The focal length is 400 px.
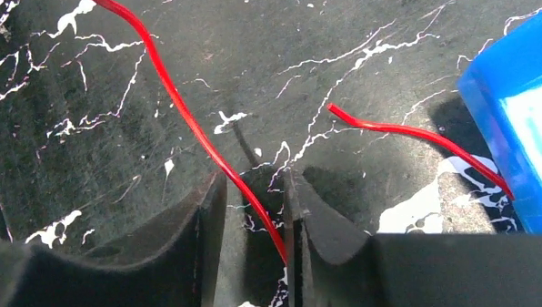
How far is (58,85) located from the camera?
0.200 metres

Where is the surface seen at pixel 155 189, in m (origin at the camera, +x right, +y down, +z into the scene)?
(-0.053, 0.016, 0.181)

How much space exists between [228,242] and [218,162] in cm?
3.4

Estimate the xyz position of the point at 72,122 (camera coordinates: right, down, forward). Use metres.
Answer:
(-0.099, -0.016, 0.196)

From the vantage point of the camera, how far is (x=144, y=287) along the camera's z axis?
0.067m

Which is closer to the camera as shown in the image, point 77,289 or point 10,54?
point 77,289

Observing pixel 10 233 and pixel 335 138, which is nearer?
pixel 335 138

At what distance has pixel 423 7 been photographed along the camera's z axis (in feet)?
0.498

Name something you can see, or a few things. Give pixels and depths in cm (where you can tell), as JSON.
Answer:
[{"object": "mat", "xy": [360, 10], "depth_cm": 15.9}, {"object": "loose red cable", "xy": [183, 108]}]

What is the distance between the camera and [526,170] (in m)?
0.096

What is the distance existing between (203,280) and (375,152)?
79 mm

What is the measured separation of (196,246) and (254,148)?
65 millimetres

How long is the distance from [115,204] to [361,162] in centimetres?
11.5

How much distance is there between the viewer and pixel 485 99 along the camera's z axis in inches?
4.02

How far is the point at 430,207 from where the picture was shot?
147 mm

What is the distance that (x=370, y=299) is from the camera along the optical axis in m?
0.052

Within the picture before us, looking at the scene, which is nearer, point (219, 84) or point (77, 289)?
point (77, 289)

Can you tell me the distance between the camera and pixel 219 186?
159 mm
